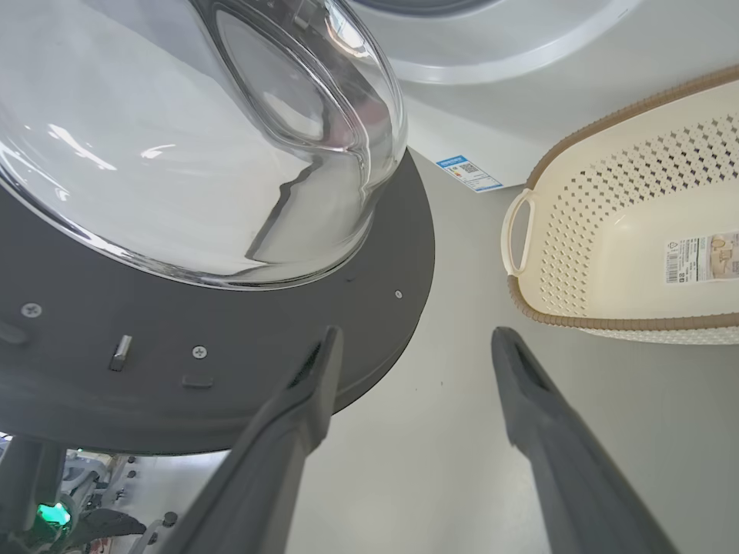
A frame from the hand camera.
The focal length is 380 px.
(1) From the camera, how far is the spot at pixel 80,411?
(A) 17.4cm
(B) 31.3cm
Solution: (A)
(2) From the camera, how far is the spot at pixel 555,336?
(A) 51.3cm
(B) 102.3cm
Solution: (A)
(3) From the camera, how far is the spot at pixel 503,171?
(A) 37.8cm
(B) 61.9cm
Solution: (B)
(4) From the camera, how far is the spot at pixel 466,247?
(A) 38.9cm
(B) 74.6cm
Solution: (B)
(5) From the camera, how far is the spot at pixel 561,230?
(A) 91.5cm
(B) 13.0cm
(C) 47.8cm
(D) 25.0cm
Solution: (C)
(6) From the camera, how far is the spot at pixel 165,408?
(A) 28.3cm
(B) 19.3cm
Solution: (B)
